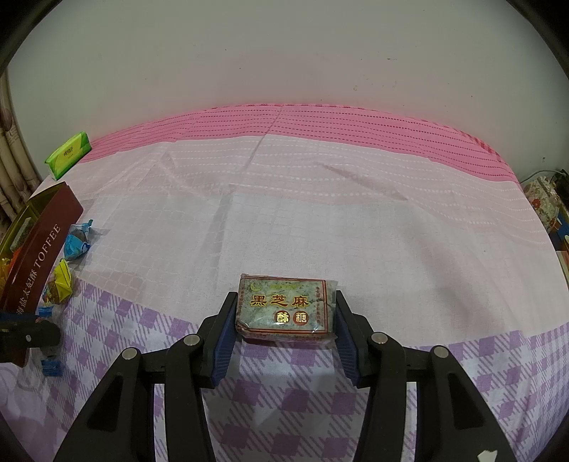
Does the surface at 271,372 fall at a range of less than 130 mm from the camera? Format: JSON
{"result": true}
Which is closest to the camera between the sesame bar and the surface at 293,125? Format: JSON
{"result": "sesame bar"}
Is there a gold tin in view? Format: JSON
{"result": false}
